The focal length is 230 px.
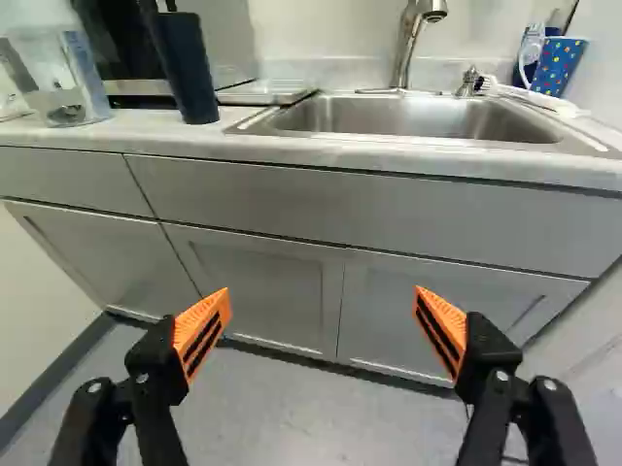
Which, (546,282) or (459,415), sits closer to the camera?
(546,282)

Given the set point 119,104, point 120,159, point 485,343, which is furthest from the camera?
point 119,104

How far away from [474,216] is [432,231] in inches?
2.56

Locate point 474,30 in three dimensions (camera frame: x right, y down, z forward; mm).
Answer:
(457, -627, 661)

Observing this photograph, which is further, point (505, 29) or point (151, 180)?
point (505, 29)

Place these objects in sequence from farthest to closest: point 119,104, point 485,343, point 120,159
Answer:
point 119,104 → point 120,159 → point 485,343

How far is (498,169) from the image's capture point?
32.3cm

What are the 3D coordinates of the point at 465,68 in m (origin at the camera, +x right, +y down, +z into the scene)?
(0.448, -0.538, 0.701)

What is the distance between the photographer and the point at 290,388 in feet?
2.669

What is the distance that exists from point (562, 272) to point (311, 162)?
454 millimetres

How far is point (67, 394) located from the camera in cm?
79.3

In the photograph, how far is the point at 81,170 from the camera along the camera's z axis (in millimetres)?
513

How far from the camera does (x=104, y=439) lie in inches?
3.67

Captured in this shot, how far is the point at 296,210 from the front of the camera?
0.439 m

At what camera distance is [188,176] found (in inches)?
17.72

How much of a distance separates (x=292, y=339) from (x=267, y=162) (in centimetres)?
56.0

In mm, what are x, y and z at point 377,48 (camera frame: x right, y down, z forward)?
(186, -629, 738)

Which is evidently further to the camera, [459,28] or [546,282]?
[459,28]

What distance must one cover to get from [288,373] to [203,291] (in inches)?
17.35

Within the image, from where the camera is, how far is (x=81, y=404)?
9.2cm

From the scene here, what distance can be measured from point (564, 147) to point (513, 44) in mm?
588

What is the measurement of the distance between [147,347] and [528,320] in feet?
1.972

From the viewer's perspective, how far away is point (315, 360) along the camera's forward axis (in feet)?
2.895
